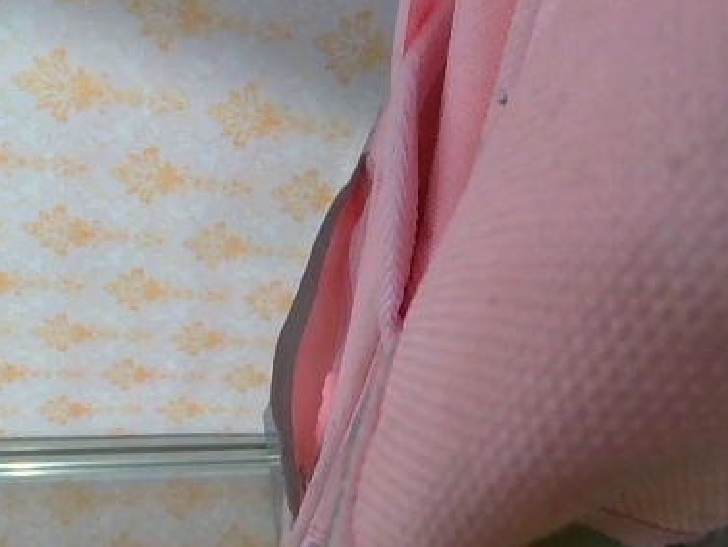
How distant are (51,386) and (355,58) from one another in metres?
0.49

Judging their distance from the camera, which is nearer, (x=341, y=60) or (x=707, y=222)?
(x=707, y=222)

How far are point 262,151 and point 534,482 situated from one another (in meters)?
0.56

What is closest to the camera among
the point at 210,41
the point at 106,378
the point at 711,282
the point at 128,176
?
the point at 711,282

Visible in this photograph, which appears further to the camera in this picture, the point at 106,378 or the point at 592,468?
the point at 106,378

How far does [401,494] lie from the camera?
2.29 inches

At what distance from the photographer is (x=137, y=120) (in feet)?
1.82

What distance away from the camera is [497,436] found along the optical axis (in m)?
0.06

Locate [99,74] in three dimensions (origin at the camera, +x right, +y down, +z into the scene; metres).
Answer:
(-0.175, -0.132, 0.522)

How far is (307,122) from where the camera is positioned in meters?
0.58

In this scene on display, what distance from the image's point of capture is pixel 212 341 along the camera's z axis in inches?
30.65

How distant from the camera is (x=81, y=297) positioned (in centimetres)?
69.4

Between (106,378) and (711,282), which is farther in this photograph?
(106,378)

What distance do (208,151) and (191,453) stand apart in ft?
1.51

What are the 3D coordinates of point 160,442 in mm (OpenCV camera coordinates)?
(-243, 203, 910)

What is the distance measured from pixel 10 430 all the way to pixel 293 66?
56.0 cm

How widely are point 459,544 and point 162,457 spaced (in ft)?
2.97

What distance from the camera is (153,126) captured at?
0.56 m

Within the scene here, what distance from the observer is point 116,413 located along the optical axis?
857mm

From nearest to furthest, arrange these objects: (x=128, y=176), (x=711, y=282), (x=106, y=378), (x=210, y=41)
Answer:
(x=711, y=282) < (x=210, y=41) < (x=128, y=176) < (x=106, y=378)

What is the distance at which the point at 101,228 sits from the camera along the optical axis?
632 mm

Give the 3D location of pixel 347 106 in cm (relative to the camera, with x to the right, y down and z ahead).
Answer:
(-1.1, -12.3, 57.3)
